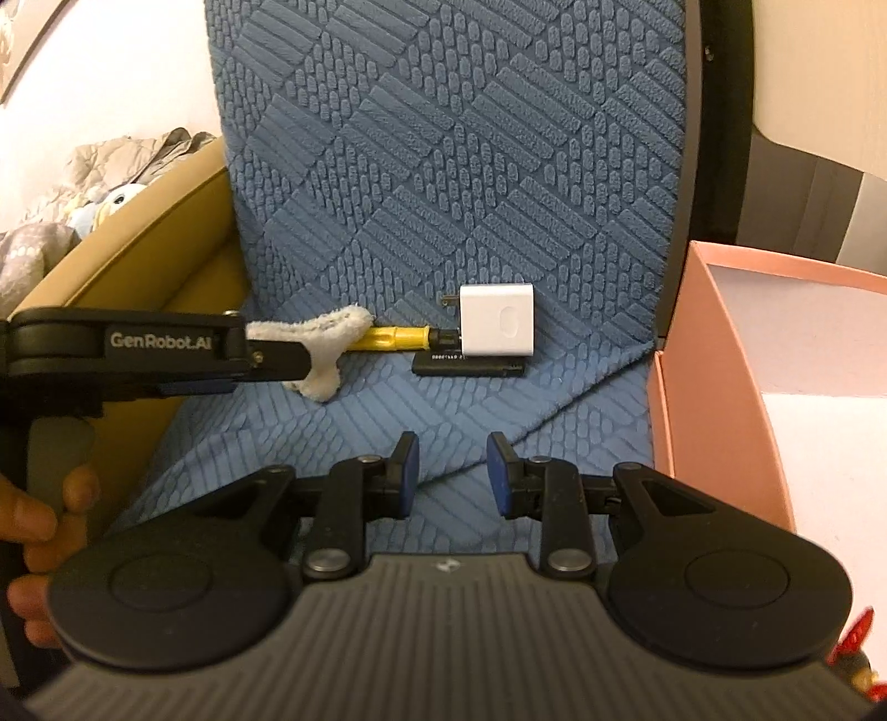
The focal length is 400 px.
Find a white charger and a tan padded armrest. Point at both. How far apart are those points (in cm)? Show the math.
White charger: at (494, 314), depth: about 28.1 cm
Tan padded armrest: at (143, 254), depth: about 23.0 cm
Difference across the image: about 26.0 cm
Depth difference = 28.1 - 23.0 = 5.1 cm
Distance = sqrt(difference across the image^2 + depth difference^2) = sqrt(26.0^2 + 5.1^2) = 26.5 cm
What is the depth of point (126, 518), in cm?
21.1
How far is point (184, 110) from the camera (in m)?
0.642
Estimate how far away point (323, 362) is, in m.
0.282
